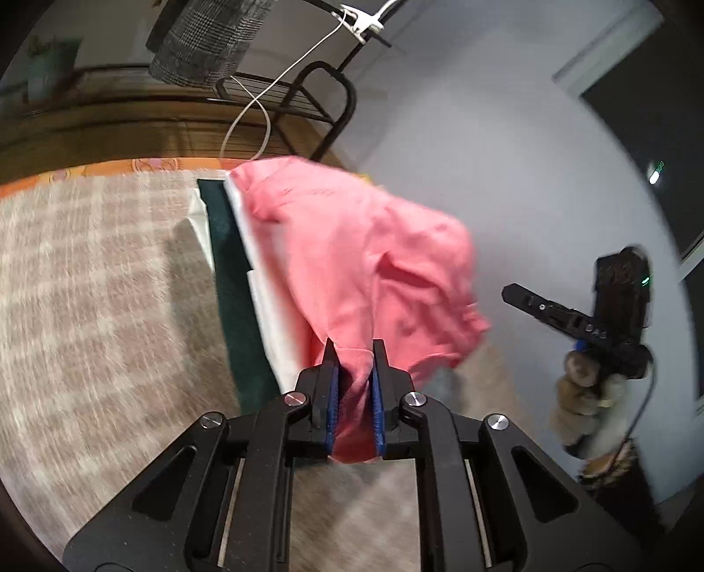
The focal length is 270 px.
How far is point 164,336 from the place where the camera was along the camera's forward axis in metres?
0.13

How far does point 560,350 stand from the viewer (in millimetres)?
732

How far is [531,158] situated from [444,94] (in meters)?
0.39

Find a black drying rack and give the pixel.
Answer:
[325, 110]

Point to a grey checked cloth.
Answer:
(206, 39)

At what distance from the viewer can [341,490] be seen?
0.15 meters

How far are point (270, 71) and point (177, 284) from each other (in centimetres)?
120.0

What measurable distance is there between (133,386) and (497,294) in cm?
99.4

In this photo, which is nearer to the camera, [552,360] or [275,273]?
[275,273]

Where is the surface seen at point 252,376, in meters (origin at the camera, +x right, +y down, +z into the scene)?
(-0.060, 0.058, 0.150)

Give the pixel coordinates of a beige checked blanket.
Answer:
(101,286)

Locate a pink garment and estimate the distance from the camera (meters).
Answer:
[352,260], 0.128 meters

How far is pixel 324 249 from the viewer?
12.4 centimetres

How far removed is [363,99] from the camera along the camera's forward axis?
1011 mm

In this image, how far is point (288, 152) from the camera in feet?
2.95

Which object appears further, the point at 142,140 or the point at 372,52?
the point at 372,52

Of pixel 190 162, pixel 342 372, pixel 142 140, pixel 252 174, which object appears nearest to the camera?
pixel 342 372

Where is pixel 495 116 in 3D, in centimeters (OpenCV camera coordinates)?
(47.7, -55.2, 69.7)

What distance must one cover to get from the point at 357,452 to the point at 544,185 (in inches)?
35.80

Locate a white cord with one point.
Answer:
[254, 99]

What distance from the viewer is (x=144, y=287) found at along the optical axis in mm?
138

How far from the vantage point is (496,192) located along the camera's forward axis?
30.82 inches
